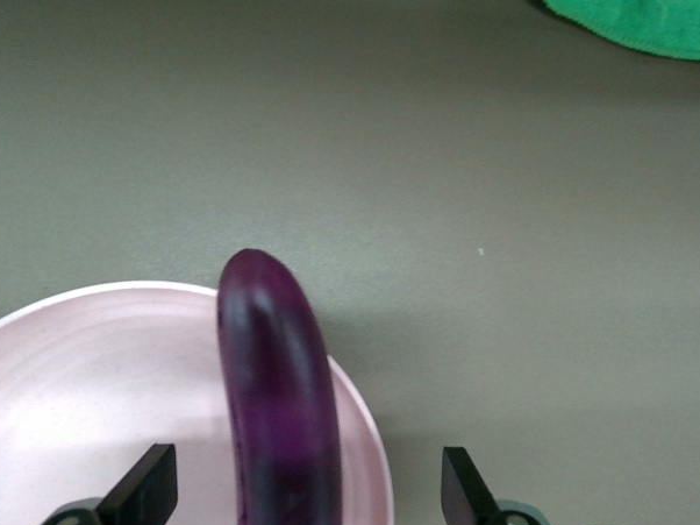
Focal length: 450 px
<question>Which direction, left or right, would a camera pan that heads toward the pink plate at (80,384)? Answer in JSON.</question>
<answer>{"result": "left"}</answer>
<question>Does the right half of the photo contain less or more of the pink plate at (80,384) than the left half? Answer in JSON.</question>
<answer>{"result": "less"}</answer>
